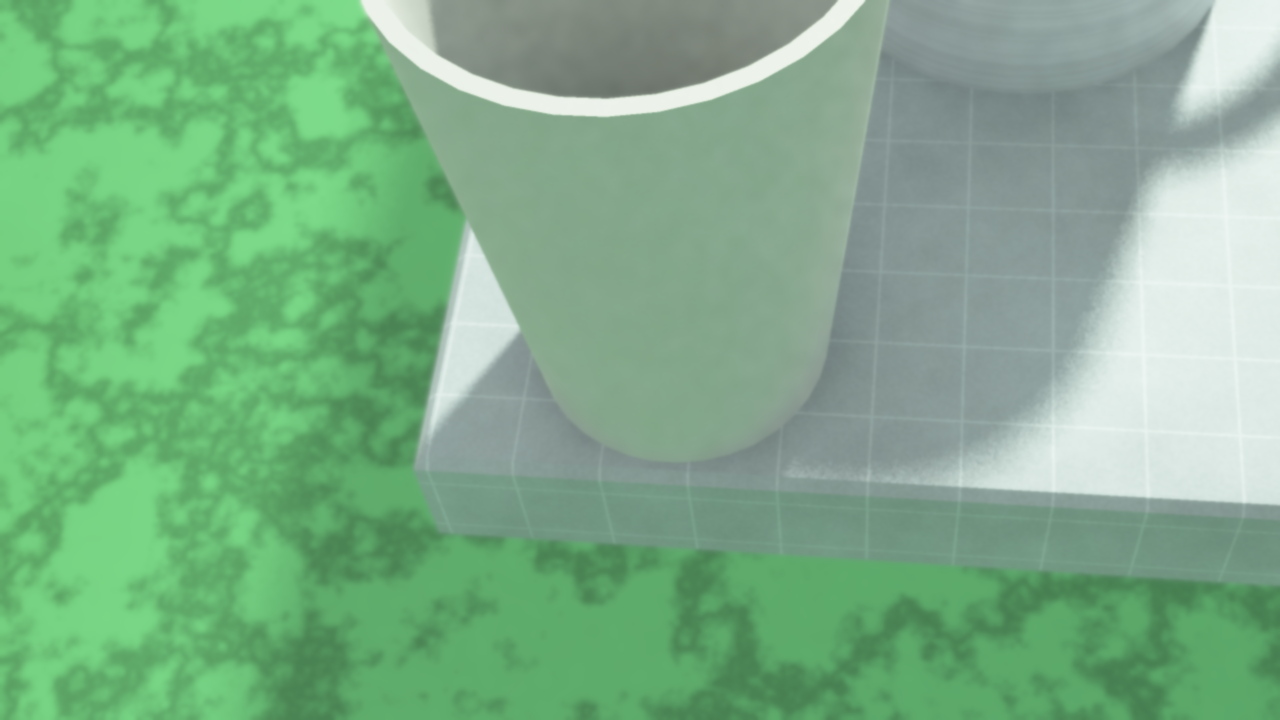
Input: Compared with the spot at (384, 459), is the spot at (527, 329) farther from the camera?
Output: no
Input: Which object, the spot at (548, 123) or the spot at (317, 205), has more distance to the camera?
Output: the spot at (317, 205)
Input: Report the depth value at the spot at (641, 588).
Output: 46.0 inches
